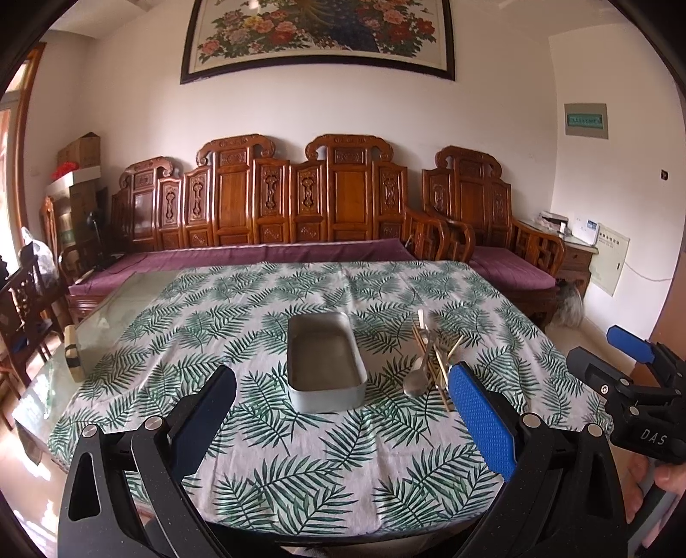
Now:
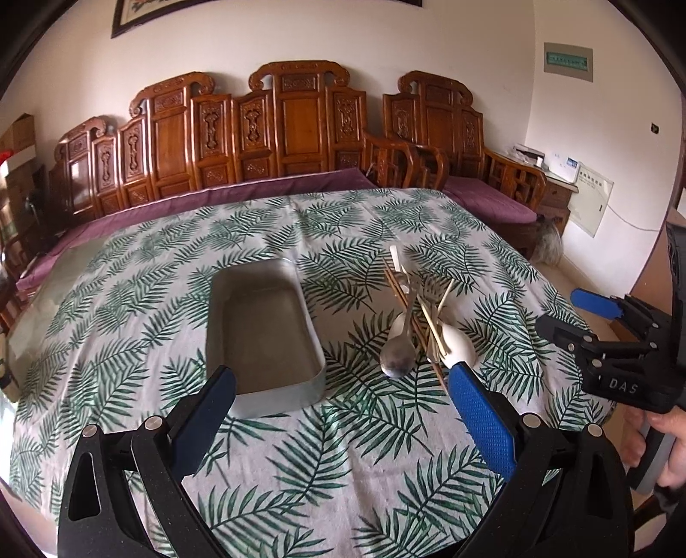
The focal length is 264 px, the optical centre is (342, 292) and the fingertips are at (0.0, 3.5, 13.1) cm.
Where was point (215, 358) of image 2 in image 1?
[290, 372]
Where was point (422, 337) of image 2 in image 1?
[434, 373]
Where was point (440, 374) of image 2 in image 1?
[444, 398]
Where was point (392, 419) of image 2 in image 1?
[407, 422]
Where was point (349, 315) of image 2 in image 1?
[384, 356]
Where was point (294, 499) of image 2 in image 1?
[335, 466]
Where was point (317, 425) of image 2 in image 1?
[356, 421]
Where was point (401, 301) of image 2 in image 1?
[422, 349]
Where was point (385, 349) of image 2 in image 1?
[406, 379]
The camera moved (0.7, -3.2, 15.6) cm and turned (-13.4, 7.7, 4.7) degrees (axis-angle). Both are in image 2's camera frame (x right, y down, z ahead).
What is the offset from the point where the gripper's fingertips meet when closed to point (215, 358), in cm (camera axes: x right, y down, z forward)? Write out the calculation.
Match in image 1: (290, 372)
Lens distortion: too large to triangulate
Depth by eye ≈ 26.9 cm
Right of the camera ≈ -14.5 cm
Down from the camera ≈ 7.5 cm
From the fingertips = (right, down, depth) - fingertips = (-14.5, 7.5, 26.9) - (0.0, 3.5, 13.1) = (-14.5, 4.0, 13.8) cm
Between the fingers? no
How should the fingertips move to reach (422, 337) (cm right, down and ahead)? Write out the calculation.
Match in image 1: (434, 373)
Lens distortion: too large to triangulate
Depth by eye ≈ 32.4 cm
Right of the camera ≈ 10.3 cm
Down from the camera ≈ 5.7 cm
From the fingertips = (right, down, depth) - fingertips = (10.3, 5.7, 32.4) - (0.0, 3.5, 13.1) = (10.3, 2.2, 19.3) cm
Between the fingers? no
